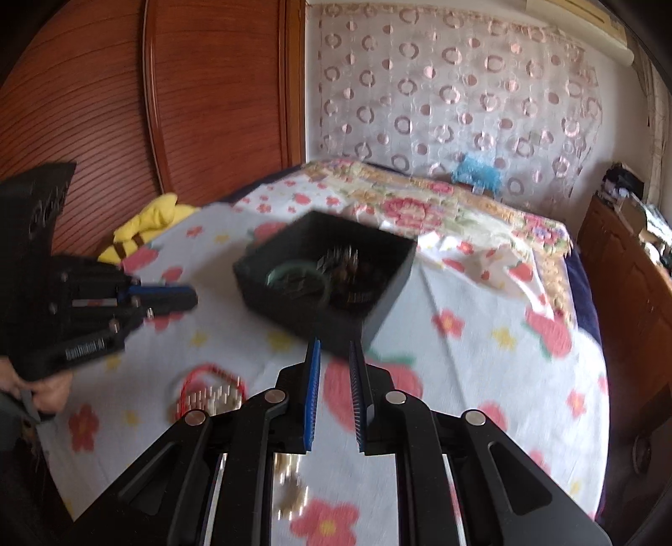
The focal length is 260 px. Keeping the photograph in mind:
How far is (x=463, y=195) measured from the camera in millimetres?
1122

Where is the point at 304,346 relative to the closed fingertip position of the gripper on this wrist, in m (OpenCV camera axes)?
(-0.027, 0.018, 0.089)

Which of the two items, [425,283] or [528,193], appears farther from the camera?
[528,193]

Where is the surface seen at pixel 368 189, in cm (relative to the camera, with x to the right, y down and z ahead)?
(16.0, -44.1, 115.8)

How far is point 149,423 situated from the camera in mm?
151

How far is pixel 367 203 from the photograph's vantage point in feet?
3.364

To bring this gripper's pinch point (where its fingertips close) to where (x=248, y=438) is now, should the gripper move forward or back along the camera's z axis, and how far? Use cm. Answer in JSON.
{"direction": "back", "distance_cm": 7.2}

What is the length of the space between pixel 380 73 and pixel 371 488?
2182 millimetres

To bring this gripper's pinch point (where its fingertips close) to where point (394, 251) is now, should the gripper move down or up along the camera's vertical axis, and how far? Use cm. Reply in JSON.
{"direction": "up", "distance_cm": 6.9}

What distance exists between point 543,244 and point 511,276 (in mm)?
547

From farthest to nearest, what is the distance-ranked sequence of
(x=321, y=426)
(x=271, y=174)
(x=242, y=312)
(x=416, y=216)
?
(x=271, y=174) > (x=416, y=216) > (x=242, y=312) > (x=321, y=426)

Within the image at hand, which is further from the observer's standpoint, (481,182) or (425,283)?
(481,182)

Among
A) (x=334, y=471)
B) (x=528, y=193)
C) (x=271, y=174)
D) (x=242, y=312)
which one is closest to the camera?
(x=334, y=471)

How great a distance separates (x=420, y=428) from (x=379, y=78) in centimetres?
215.0

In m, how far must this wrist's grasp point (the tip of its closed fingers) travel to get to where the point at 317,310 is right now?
0.053

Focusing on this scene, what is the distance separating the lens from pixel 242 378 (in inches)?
7.64

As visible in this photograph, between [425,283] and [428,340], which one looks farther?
[425,283]

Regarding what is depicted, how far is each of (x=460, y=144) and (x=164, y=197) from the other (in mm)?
1880

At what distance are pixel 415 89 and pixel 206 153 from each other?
5.038ft

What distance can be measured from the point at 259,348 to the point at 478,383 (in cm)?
19.4

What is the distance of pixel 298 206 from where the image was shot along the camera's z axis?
936 mm

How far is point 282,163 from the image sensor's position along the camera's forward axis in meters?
1.262

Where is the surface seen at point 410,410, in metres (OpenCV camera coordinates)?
(0.023, 0.038, 0.069)

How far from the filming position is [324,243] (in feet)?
0.980

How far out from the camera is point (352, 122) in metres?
1.822

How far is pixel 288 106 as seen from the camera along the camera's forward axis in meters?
1.083

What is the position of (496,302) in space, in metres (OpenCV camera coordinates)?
(0.184, 0.022, 0.254)
